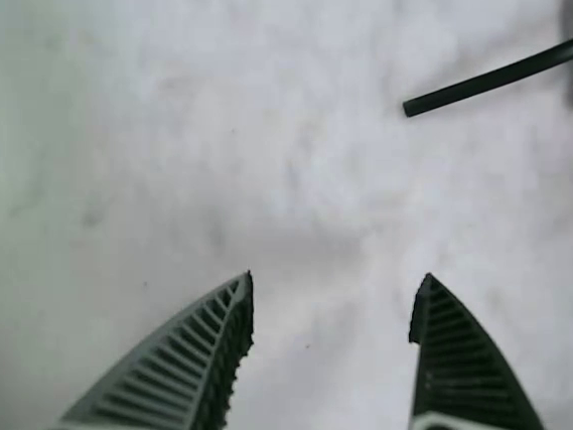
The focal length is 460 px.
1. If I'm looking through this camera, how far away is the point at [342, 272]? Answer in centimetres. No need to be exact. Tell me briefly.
The camera is separated from the point at [342, 272] by 13 centimeters.
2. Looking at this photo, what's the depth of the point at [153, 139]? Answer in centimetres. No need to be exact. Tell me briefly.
From the viewpoint of this photo, the point at [153, 139] is 13 centimeters away.
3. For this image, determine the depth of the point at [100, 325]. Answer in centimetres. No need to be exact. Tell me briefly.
From the viewpoint of this photo, the point at [100, 325] is 14 centimeters away.
